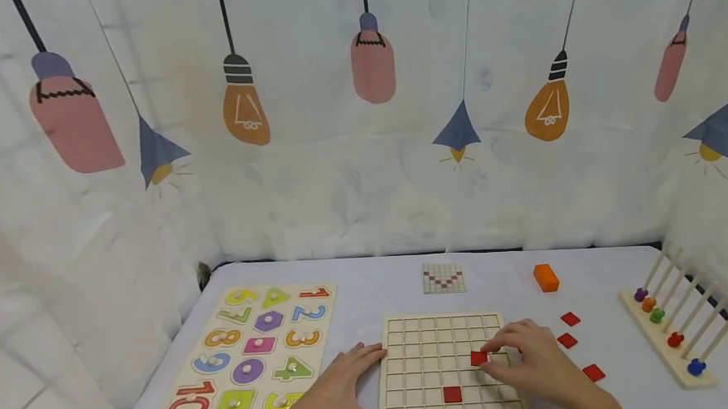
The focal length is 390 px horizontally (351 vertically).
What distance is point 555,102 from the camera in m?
0.660

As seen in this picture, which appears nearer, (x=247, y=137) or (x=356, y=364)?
(x=356, y=364)

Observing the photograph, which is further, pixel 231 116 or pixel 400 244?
pixel 400 244

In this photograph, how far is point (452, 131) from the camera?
2.303 ft

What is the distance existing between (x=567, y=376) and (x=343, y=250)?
21.54 inches

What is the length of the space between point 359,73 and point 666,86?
22.01 inches

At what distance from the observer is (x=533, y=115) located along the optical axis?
67.7cm

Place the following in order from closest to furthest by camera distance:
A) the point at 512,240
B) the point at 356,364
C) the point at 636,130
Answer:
the point at 356,364, the point at 636,130, the point at 512,240

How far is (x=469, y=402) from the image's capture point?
0.561 metres

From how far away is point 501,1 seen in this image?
57.1cm

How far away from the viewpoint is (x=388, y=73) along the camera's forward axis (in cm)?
67.1

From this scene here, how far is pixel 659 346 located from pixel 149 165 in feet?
2.986

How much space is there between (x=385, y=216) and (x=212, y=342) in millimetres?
411

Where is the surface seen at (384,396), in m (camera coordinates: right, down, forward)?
(0.032, 0.326, 0.585)

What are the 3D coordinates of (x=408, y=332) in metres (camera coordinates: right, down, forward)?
(0.080, 0.257, 0.685)

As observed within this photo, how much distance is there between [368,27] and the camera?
0.631 m

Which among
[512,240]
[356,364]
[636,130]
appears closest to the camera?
[356,364]

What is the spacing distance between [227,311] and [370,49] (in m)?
0.592

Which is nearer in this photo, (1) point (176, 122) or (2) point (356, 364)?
(2) point (356, 364)

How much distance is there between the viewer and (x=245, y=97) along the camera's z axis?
706 mm

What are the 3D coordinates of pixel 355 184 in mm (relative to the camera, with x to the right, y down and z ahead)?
(-16, -46, 808)

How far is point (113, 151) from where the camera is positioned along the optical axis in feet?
1.781

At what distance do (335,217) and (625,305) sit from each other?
0.614 m
